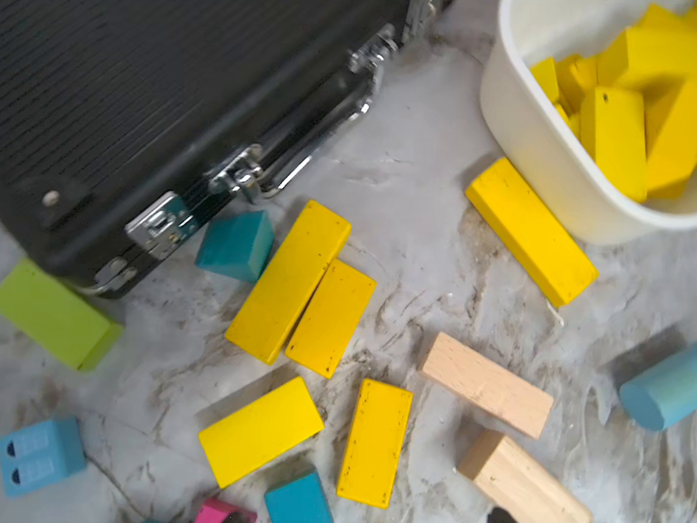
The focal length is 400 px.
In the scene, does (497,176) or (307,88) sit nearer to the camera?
(307,88)

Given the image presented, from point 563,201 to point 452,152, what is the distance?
3.04 inches

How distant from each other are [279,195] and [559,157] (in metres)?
0.163

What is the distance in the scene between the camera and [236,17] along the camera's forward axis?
0.711ft

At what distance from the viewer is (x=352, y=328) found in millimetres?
225

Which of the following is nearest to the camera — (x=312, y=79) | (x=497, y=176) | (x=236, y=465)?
(x=236, y=465)

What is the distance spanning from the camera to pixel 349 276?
0.233 meters

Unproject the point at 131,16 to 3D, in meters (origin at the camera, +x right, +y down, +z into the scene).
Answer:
(-0.105, -0.111, 0.214)

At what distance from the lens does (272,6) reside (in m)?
0.219

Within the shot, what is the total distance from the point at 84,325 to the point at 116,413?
48 millimetres

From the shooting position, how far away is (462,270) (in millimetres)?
251

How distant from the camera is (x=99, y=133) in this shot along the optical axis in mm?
197

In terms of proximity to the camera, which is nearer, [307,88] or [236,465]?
[236,465]

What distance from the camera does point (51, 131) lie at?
0.198m

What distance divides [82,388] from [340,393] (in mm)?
143

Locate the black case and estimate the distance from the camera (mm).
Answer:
[112,53], 208 mm

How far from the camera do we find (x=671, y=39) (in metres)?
0.232

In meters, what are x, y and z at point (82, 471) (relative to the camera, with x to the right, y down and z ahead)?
(-0.140, 0.104, 0.211)
